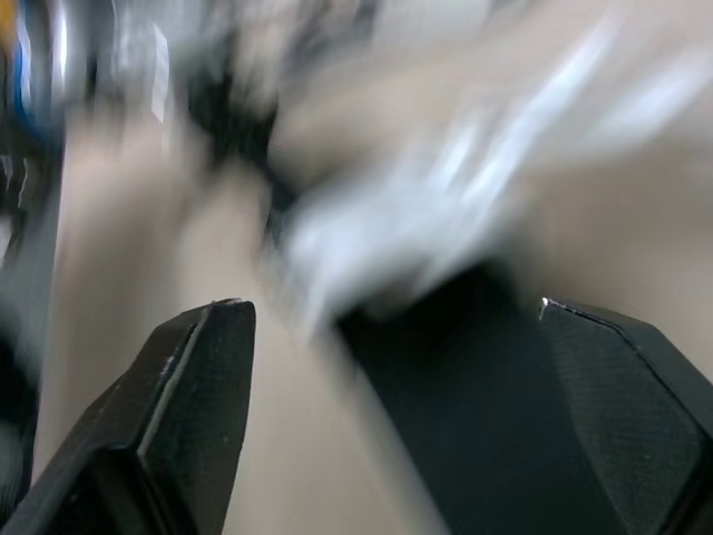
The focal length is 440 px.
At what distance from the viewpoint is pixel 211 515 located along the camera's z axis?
2.65 inches

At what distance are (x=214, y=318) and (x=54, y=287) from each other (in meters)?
0.355

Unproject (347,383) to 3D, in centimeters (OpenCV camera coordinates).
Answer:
(-0.5, 4.9, 18.6)

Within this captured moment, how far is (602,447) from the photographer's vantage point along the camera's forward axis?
0.078m

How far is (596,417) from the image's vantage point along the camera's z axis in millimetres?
80

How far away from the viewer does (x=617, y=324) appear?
0.239 feet

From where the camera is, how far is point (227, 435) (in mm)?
77

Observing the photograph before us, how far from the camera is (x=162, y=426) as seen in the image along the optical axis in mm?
56

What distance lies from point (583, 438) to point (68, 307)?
0.362m

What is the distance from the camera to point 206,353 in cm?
7.1

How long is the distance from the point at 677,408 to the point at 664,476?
1.3 cm

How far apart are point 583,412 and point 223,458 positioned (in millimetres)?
68

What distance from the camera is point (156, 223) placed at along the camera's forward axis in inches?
13.34

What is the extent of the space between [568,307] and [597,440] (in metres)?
0.026

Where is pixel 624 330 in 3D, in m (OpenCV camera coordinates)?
(0.044, 0.010, 0.071)

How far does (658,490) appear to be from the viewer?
0.064m

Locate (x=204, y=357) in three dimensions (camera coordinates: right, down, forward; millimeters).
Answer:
(-25, 14, 70)

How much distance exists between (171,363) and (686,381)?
75 mm
